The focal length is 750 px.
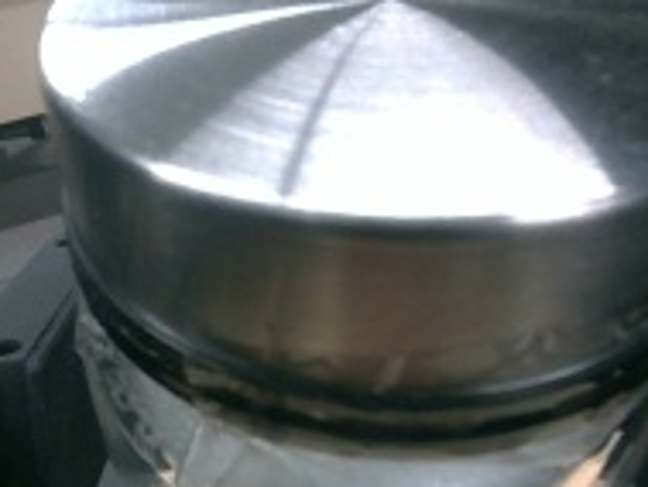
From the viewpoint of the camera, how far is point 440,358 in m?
0.05

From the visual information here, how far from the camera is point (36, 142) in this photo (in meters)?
2.06

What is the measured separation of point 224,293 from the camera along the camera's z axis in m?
0.05

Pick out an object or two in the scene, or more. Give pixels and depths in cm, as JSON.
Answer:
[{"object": "jar", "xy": [372, 252], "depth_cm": 4.9}]

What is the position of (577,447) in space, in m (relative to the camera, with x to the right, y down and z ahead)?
(0.021, 0.017, 0.064)

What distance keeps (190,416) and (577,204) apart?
1.40 inches

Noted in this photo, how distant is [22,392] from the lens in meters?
0.07

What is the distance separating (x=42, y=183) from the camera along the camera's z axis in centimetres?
188.3

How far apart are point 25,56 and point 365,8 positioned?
149.9 cm

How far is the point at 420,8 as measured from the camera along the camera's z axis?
0.07 m

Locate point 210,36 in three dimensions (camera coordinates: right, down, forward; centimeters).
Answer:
(-1.0, -1.8, 6.3)

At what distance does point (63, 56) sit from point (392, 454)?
1.66 inches

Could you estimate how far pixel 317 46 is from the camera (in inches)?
2.43

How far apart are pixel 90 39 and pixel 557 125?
39mm

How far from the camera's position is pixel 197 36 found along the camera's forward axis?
0.06 meters
